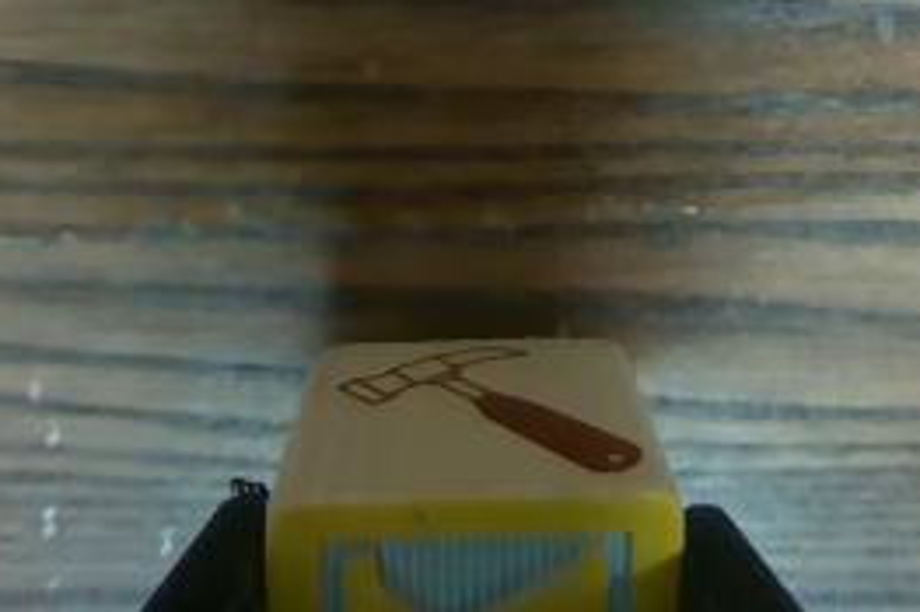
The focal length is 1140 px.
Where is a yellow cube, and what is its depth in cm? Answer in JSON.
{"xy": [473, 508], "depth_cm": 7.9}
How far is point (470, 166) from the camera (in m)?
0.112
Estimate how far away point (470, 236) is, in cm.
11.4
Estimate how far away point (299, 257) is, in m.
0.115
